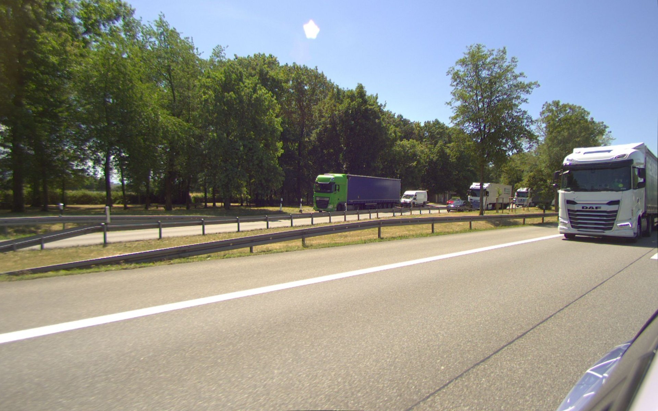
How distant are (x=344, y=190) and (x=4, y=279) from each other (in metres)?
29.6

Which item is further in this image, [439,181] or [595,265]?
[439,181]

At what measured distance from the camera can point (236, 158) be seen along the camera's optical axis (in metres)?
31.8

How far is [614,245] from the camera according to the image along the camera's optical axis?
11665 mm

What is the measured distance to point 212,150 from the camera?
88.3 ft

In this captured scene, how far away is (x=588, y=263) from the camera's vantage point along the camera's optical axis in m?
8.10

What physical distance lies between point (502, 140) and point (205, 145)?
77.2 feet

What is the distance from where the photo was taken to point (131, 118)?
81.6 feet

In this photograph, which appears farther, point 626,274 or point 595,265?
point 595,265

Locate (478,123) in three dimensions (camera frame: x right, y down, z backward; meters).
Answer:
(13.30, -6.48, -29.45)

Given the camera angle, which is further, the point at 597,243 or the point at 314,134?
the point at 314,134

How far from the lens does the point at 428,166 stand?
230ft

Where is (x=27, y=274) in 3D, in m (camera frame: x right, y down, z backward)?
(-5.73, 1.35, -6.55)

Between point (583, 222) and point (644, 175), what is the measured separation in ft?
10.00

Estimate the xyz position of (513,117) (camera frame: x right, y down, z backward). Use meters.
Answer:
(15.57, -6.62, -27.98)

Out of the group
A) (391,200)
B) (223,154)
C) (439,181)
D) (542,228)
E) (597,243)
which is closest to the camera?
(597,243)

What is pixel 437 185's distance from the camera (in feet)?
232

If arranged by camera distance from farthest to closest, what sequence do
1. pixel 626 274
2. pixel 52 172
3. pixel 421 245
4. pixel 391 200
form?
pixel 391 200 > pixel 52 172 > pixel 421 245 > pixel 626 274

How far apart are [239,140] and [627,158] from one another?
23604 mm

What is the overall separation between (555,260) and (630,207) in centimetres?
715

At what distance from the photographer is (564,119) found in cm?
4113

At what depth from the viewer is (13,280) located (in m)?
6.19

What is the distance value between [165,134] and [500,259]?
25.1m
